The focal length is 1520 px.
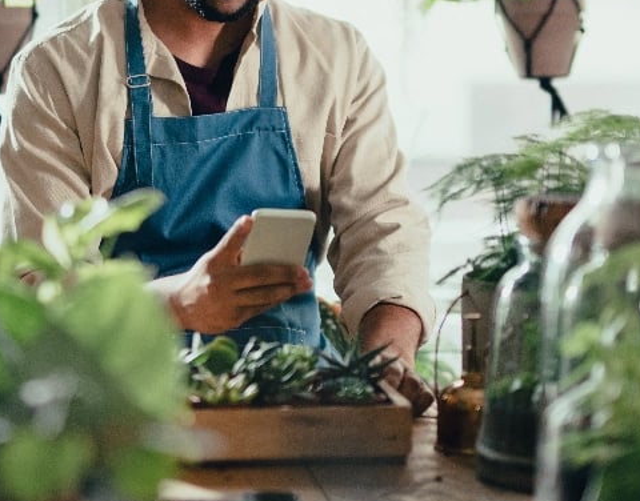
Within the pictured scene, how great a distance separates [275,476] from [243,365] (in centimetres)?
18

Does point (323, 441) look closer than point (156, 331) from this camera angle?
No

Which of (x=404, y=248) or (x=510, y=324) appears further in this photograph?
(x=404, y=248)

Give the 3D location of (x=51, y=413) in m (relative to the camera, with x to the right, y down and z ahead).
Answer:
(-0.16, 0.10, 0.92)

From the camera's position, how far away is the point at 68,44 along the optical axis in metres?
2.66

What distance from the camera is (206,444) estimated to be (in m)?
0.94

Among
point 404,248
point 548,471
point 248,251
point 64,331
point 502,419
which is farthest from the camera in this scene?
point 404,248

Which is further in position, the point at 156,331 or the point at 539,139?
the point at 539,139

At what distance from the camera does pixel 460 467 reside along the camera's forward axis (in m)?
1.60

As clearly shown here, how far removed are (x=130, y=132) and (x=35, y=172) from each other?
0.18 meters

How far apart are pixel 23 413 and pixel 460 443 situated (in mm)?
830

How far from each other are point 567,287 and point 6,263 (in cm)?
44

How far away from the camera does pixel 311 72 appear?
2.75m

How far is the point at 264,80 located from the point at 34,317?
1.76 m

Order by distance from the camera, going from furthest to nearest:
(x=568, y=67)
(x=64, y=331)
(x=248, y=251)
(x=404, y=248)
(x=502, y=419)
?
(x=568, y=67) > (x=404, y=248) > (x=248, y=251) > (x=502, y=419) > (x=64, y=331)

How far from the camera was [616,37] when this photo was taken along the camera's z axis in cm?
356

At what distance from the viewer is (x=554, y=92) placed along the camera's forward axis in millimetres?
3134

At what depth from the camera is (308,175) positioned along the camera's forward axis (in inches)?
107

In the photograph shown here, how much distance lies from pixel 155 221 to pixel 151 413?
1658 mm

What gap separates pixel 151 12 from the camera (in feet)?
8.95

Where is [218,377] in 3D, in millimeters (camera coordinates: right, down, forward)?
(-108, 135, 1623)

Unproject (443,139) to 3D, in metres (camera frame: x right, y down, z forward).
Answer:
(0.28, -0.25, 3.48)

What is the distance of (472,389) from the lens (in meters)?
1.70
